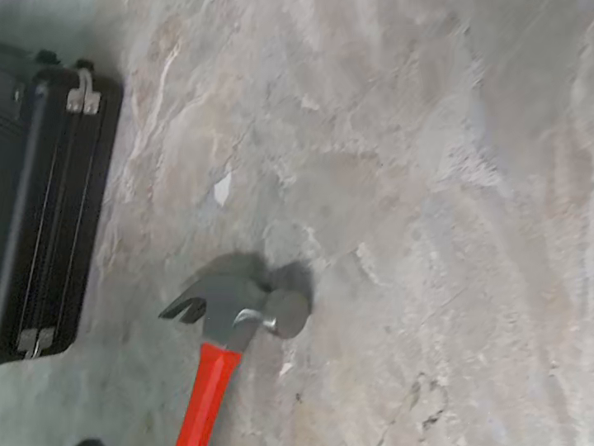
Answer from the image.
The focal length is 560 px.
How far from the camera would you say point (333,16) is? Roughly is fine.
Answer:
30 cm
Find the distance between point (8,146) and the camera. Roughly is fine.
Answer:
44 cm
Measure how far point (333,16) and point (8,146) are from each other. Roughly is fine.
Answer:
27 cm
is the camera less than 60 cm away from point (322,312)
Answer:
yes
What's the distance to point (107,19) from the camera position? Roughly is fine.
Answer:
47 cm
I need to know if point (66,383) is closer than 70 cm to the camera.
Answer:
yes
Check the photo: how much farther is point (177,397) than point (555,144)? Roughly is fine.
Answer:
16 cm
